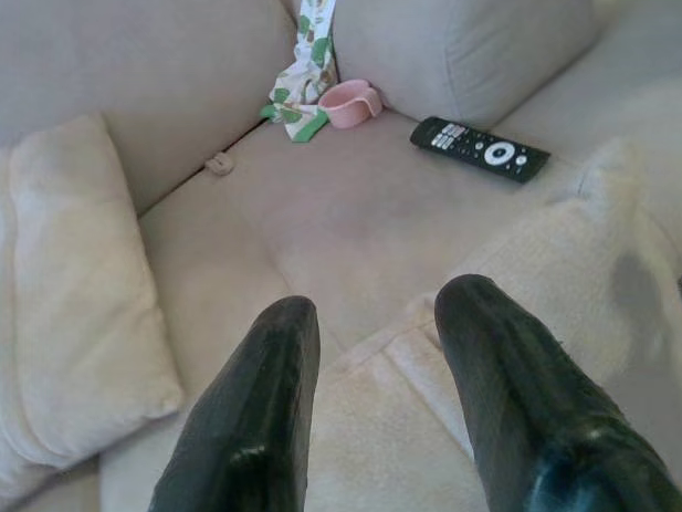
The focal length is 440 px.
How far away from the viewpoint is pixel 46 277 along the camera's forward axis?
49.2 centimetres

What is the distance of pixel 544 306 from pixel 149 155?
2.436 feet

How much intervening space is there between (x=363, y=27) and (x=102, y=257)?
17.17 inches

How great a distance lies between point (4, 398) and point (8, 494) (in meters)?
0.094

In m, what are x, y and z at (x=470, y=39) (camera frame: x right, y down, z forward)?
(0.129, -0.216, 0.442)

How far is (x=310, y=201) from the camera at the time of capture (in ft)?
1.839

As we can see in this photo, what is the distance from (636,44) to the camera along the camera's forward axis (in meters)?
0.486

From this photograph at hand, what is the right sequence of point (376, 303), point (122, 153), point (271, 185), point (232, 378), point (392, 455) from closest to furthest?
point (232, 378) < point (392, 455) < point (376, 303) < point (271, 185) < point (122, 153)

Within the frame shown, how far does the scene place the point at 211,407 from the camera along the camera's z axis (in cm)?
6.3

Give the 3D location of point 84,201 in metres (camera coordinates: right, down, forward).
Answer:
(-0.339, -0.071, 0.578)

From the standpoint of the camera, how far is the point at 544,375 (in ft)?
0.212

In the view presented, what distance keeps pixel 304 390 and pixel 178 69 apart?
31.55 inches

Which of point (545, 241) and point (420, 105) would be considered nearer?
point (545, 241)

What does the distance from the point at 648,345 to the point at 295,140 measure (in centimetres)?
54.3

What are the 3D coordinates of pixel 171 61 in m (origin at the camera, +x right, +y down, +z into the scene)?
(-0.286, -0.328, 0.742)

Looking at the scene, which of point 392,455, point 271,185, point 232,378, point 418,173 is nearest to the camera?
point 232,378

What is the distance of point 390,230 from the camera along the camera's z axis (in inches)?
18.22

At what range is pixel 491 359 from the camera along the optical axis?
7.3cm

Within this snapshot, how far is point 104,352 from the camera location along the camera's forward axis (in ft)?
1.426

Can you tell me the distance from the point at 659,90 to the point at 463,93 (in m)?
0.184

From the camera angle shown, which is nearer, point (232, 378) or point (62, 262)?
point (232, 378)

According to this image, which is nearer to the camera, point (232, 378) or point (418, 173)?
point (232, 378)

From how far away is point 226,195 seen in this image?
0.690 m
